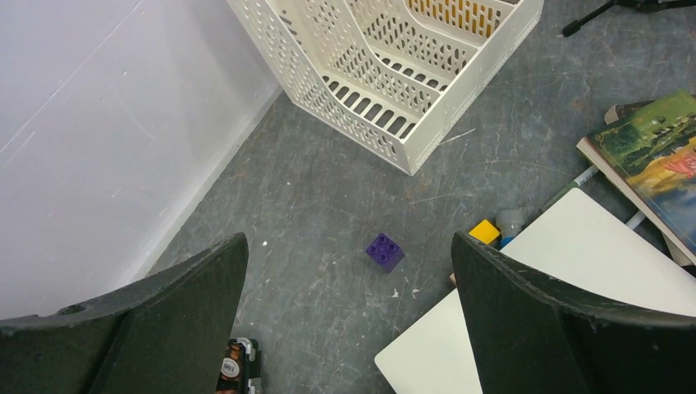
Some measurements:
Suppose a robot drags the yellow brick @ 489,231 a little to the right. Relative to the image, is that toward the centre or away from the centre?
away from the centre
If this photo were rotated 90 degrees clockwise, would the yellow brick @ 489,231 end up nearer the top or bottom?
bottom
